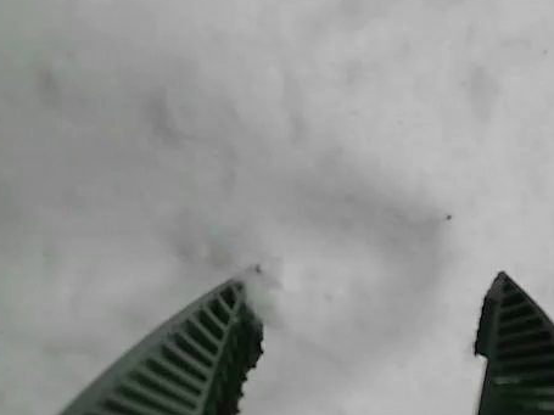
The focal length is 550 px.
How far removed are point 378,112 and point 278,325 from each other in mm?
57

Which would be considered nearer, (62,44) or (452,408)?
(62,44)

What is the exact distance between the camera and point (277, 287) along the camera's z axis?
13.2 centimetres

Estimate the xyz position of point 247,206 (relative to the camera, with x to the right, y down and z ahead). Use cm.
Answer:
(-0.6, 0.0, 12.3)

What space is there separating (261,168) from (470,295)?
0.060 m

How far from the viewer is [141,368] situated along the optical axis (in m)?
0.094

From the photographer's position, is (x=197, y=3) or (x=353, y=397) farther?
(x=353, y=397)

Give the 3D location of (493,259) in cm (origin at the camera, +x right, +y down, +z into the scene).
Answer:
(5.1, 1.2, 13.0)

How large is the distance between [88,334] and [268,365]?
0.045 meters

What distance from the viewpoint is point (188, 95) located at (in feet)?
0.367

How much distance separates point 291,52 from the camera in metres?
0.109

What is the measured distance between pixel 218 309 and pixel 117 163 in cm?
3.8

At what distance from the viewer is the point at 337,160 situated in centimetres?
11.9

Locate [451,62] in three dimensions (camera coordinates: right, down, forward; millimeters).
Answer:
(35, -29, 111)

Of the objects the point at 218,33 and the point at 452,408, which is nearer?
the point at 218,33

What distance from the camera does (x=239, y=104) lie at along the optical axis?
0.371 ft

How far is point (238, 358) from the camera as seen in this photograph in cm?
11.0

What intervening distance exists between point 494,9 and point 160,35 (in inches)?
2.60

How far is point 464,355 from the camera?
0.141 m

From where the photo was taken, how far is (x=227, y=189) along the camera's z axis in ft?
0.397
